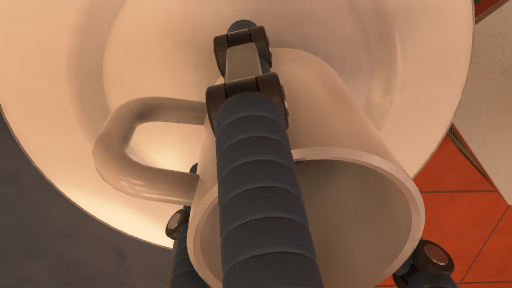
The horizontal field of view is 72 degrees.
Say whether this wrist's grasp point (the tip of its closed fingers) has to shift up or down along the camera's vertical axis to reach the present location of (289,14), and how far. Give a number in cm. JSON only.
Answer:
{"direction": "up", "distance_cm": 6.4}

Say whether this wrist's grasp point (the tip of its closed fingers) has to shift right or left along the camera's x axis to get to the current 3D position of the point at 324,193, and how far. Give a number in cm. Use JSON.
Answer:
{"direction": "right", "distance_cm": 2.8}

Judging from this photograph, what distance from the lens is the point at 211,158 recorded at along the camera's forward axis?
0.367ft

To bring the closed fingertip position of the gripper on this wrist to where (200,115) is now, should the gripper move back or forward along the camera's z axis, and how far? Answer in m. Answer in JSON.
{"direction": "back", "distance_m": 0.022}

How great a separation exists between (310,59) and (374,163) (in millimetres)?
72

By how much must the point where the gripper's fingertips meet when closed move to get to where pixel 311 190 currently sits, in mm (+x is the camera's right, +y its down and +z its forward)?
(23, 28, 1)

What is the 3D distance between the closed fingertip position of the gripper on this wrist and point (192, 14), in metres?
0.07

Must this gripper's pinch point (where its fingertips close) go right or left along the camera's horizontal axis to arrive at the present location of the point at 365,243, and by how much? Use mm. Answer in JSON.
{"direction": "right", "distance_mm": 38}

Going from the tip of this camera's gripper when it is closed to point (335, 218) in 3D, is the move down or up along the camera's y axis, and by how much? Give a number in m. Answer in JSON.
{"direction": "down", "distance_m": 0.038}

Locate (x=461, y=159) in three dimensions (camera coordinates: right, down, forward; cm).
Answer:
(73.3, 5.5, 125.5)

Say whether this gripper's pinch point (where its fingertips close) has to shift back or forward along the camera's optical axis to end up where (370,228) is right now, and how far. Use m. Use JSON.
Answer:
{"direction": "back", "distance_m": 0.038}

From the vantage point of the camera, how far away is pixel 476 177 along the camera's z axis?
1.31 metres

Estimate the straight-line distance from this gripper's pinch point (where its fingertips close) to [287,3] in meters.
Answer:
0.07

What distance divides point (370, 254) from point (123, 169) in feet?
0.31

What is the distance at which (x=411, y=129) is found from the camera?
0.722ft

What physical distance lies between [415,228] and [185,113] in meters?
0.10

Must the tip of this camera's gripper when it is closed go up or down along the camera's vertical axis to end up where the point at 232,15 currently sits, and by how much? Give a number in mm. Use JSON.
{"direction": "up", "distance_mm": 63}

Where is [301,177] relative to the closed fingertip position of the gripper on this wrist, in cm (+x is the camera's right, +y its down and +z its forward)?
(1.9, 2.3, 1.1)

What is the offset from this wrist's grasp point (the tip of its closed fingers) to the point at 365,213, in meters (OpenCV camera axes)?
(0.040, 0.033, -0.032)

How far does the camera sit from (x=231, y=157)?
66 millimetres
